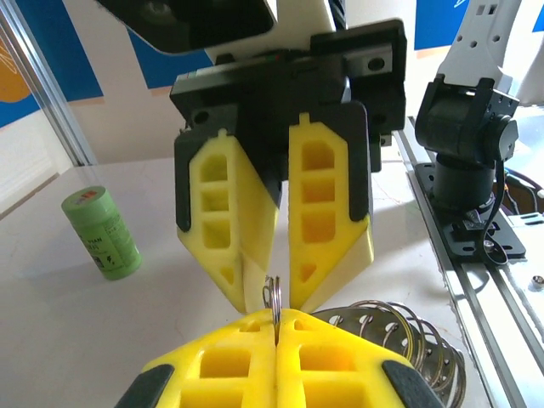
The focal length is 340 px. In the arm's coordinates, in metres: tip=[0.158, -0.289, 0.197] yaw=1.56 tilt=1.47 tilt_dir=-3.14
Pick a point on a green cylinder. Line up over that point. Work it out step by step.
Green cylinder: pixel (91, 212)
Going straight down, the gripper lands: below the image
Offset right in the image ≈ -0.216 m
Offset up in the image ≈ 0.238 m
Image right, in the arm's axes = (cos(yaw), sin(yaw)) = (cos(1.56), sin(1.56)) = (0.011, 1.000)
Image up, in the arm's axes = (-sin(yaw), cos(yaw)) = (-1.000, 0.011)
Move = offset right × image right + offset up × image up = -0.216 × (0.011, 1.000) + 0.238 × (-1.000, 0.011) = (-0.240, -0.213) m
Goal = tip + move = (0.158, -0.289) + (-0.240, -0.213) = (-0.082, -0.502) m
Length of the move = √((-0.240)² + (-0.213)²) = 0.321 m
Lined up to begin with (within 0.02 m)? 0.321 ≥ 0.02, so no
